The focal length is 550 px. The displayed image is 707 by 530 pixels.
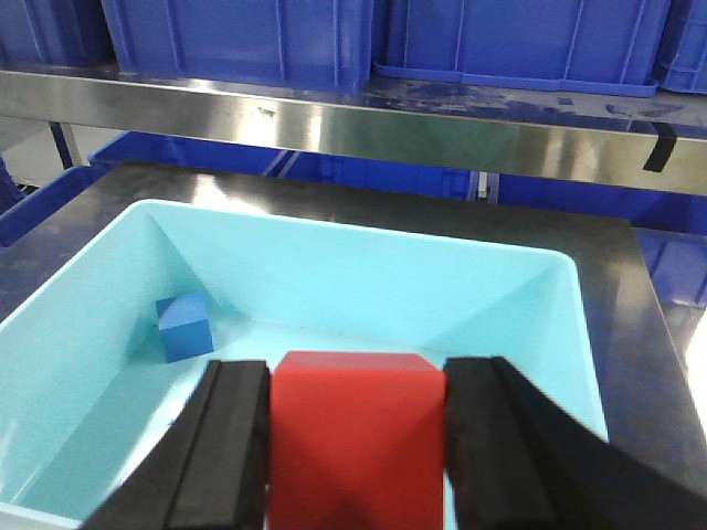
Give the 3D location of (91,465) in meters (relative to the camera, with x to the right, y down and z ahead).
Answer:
(-0.161, 0.136, 0.340)

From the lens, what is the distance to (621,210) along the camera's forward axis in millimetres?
1174

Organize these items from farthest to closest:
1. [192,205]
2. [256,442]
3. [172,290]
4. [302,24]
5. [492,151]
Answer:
[302,24] > [492,151] > [172,290] > [192,205] > [256,442]

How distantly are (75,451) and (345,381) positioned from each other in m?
0.318

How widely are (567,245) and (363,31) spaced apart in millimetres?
325

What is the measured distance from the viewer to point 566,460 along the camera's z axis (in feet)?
0.237

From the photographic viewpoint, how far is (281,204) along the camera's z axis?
0.611 meters

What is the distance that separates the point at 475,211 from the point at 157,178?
0.376 meters

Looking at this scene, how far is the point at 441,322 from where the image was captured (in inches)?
16.28

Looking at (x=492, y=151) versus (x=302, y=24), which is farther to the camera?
(x=302, y=24)

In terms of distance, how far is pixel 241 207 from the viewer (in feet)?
1.984

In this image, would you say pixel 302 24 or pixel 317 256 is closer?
pixel 317 256

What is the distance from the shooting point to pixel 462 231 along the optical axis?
22.45 inches

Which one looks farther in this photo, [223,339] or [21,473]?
[223,339]

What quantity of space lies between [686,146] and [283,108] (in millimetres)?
407

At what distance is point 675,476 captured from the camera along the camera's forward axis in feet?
1.136

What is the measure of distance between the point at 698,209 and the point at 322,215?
3.129 ft

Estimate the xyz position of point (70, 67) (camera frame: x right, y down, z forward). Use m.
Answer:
(-0.349, -0.220, 0.681)

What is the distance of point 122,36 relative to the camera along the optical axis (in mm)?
665

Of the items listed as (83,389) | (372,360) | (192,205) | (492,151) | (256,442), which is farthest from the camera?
(492,151)

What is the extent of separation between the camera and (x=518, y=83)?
0.689 metres

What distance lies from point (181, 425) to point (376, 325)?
34.7cm

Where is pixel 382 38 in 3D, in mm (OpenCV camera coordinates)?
(39, -270, 711)
